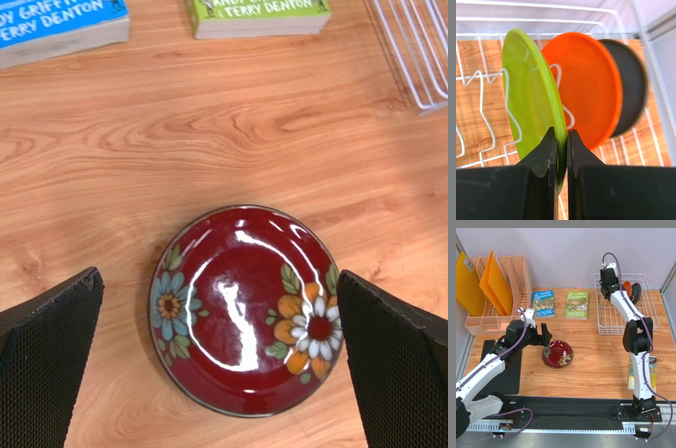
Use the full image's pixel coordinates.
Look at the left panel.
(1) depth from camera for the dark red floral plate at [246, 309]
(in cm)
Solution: Approx. 31.7 centimetres.
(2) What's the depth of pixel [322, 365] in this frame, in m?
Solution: Approx. 0.315 metres.
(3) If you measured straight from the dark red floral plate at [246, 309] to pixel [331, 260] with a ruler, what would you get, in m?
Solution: Approx. 0.082 metres.
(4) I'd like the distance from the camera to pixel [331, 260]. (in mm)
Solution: Approx. 336 millimetres.
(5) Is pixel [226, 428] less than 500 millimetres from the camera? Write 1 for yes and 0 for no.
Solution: 1
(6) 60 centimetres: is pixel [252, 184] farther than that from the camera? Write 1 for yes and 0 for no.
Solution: 0
